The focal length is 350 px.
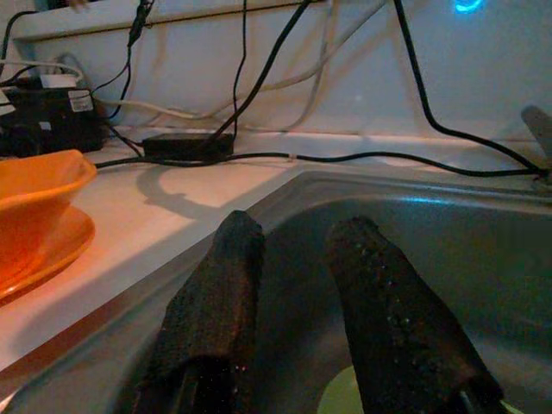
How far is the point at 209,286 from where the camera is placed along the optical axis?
6.8 centimetres

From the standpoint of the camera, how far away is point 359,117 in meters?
0.442

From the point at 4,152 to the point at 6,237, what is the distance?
1.674 feet

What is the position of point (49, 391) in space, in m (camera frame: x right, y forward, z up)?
(-0.095, 0.145, -0.078)

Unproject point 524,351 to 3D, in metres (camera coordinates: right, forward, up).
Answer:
(0.251, 0.346, -0.147)

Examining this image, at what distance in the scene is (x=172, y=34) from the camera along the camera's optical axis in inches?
19.98

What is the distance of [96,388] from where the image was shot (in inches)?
5.75

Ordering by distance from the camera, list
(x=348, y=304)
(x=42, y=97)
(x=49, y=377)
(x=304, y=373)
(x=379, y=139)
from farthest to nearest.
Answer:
(x=42, y=97) → (x=379, y=139) → (x=304, y=373) → (x=49, y=377) → (x=348, y=304)

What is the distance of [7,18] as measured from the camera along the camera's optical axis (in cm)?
65.5

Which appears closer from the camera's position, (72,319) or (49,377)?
(49,377)

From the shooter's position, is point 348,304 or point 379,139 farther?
point 379,139

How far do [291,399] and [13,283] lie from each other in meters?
0.235

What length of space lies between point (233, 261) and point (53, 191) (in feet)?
0.509

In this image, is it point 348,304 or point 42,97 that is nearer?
point 348,304

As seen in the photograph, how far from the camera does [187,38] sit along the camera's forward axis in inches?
19.51

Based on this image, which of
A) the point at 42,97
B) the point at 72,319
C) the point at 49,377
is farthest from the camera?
the point at 42,97

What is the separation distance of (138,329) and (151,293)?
0.096 feet

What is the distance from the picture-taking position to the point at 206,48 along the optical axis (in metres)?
0.486

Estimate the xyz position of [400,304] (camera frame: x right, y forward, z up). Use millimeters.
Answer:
(24, 65, -19)

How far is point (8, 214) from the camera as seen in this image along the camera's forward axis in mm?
167

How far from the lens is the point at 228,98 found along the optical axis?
0.500 meters

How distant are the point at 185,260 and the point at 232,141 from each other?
11.65 inches

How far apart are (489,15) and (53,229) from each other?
1.416 ft
